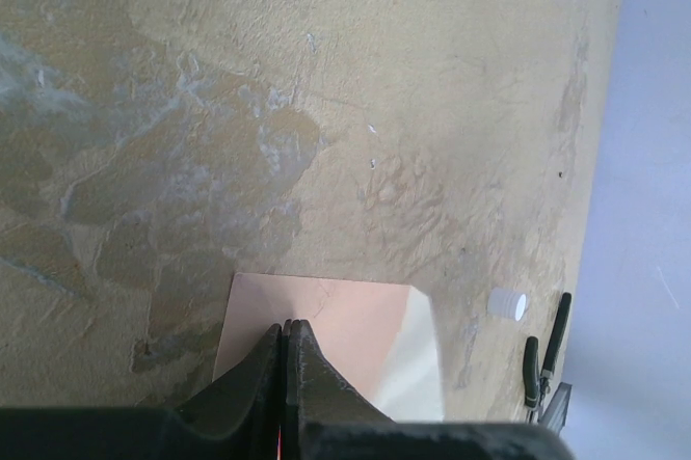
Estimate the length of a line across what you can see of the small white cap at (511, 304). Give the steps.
Actual size ≈ 2.5 cm
Opposite edges: (488, 299), (525, 308)
Size in pixels = √((525 − 488)² + (308 − 299)²) = 38 px
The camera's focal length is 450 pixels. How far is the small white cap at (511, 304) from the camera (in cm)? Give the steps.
Depth = focal length × actual size ÷ size in pixels = 450 × 2.5 ÷ 38 = 29.6 cm
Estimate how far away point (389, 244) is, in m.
0.197
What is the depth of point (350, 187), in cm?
16.7
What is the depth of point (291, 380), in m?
0.092
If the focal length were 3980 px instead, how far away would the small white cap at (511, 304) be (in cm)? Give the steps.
Depth = focal length × actual size ÷ size in pixels = 3980 × 2.5 ÷ 38 = 261.8 cm
